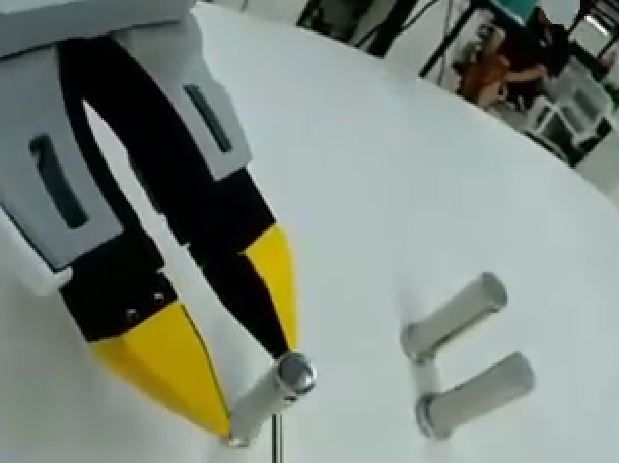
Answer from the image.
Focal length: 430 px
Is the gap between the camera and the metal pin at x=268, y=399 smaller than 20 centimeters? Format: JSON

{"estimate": true}

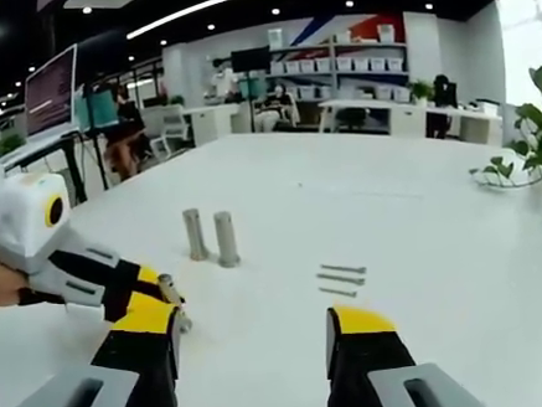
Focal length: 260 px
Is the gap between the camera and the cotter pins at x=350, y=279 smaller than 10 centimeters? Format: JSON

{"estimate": false}

